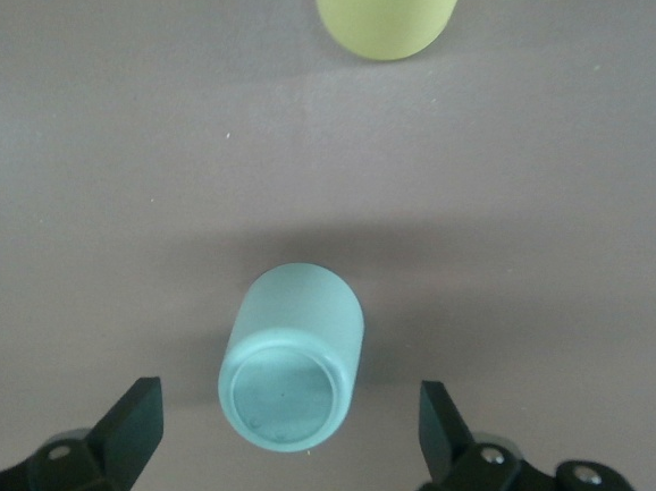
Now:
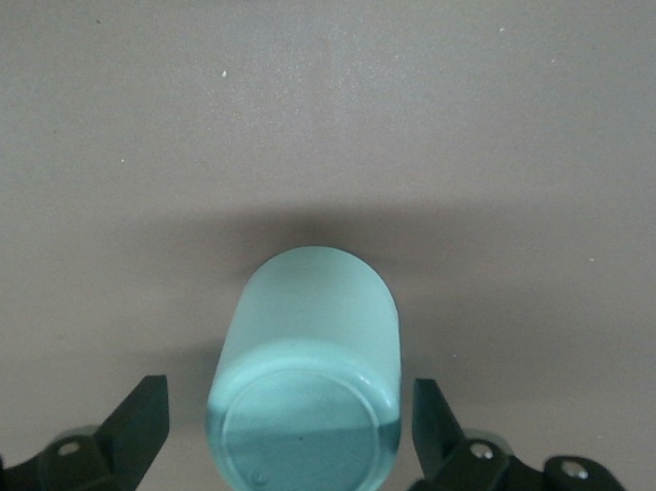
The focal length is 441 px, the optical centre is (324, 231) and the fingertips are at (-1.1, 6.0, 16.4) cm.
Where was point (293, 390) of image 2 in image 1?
[277, 362]
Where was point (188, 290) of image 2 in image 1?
[202, 297]
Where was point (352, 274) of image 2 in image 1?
[324, 284]
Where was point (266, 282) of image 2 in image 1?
[260, 290]
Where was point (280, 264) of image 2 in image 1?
[271, 277]
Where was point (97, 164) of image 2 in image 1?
[132, 203]
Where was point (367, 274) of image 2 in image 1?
[336, 284]
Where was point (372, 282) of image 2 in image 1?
[340, 290]
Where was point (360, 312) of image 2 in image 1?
[327, 311]
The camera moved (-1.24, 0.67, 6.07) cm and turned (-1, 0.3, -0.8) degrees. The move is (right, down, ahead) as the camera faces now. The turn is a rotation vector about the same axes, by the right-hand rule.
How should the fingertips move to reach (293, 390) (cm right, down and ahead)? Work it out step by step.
Same point in image 1: (277, 362)
Lens distortion: small
Without the rotation = (277, 362) rotated by (1, -0.3, 0.8) degrees = (273, 353)
Parallax in y = 353 - 390 = -37 px
Pixels from centre = 353 - 231 = 122 px
Depth = (focal length * move down - pixels from centre * move ahead) / parallax = (441 * 0.67 - 122 * 6.07) / (-37) = (295.47 - 740.54) / (-37) = -445.07 / (-37) = 12.0 cm
Right of the camera = (x - centre x) * depth / focal length = (293 - 324) * 12.0 / 441 = -0.8 cm
Down from the camera = (y - centre y) * depth / focal length = (390 - 231) * 12.0 / 441 = 4.3 cm
From the fingertips = (right, down, depth) - fingertips = (-0.8, 4.3, 12.0) - (-1.1, 6.0, 16.4) = (0.3, -1.7, -4.4) cm
Between the fingers? no
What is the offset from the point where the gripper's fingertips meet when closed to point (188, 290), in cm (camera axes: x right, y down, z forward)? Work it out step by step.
Same point in image 1: (202, 297)
Lens distortion: small
Without the rotation = (202, 297) rotated by (1, -0.3, 0.8) degrees = (199, 288)
Parallax in x = 199 - 188 = 11 px
Pixels from centre = 199 - 324 = -125 px
Depth = (focal length * move right - pixels from centre * move ahead) / parallax = (441 * (-1.24) - (-125) * 6.07) / 11 = (-546.84 - (-758.75)) / 11 = 211.91 / 11 = 19.3 cm
Right of the camera = (x - centre x) * depth / focal length = (188 - 324) * 19.3 / 441 = -6.0 cm
Down from the camera = (y - centre y) * depth / focal length = (290 - 231) * 19.3 / 441 = 2.6 cm
From the fingertips = (right, down, depth) - fingertips = (-6.0, 2.6, 19.3) - (-1.1, 6.0, 16.4) = (-4.9, -3.4, 2.9) cm
Between the fingers? no
